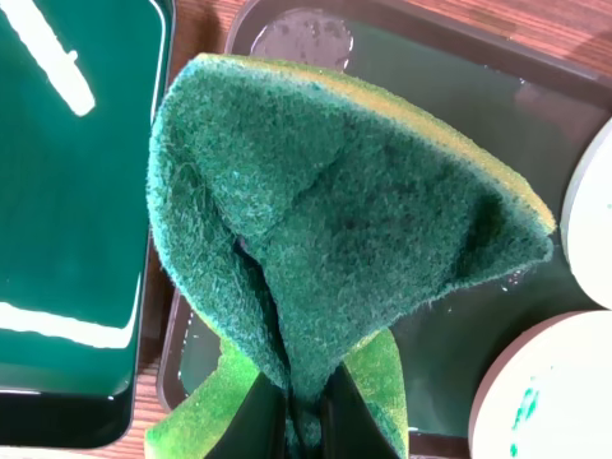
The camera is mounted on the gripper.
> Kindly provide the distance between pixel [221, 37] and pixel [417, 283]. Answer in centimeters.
~20.6 cm
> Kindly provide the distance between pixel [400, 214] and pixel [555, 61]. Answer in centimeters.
~24.9 cm
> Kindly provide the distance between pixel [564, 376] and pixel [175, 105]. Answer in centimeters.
~36.8 cm
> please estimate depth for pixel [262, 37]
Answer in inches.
~9.0 in
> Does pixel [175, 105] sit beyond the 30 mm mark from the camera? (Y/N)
Y
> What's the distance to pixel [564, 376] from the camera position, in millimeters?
~323 mm
